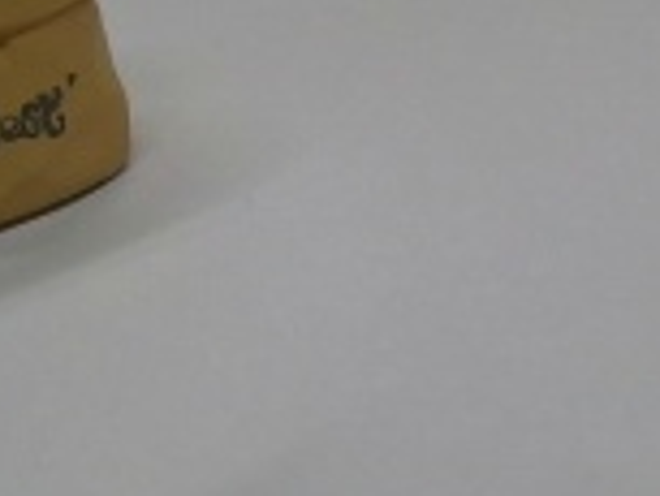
How far is it from the point at (200, 217) over to the point at (424, 373) (inches)? Just the number.
Answer:
3.6
the depth at the point at (424, 373) (inches)? Just the number.
Answer:
8.4
in the picture how much farther away the point at (498, 248) is than the point at (342, 485)
Answer in inches. Just the number.
Answer:
2.3
please estimate depth for the point at (127, 321)
Answer in inches. Just the number.
Answer:
9.3
how far the point at (127, 321) from the point at (657, 463)
Answer in inches. Just the number.
Answer:
5.1
How far does the point at (269, 429) lie from the point of view of this shot (inches)? Just the number.
Answer:
8.0
From the point at (269, 429), how far is the point at (498, 248) (inches)? Just the number.
Answer:
3.3
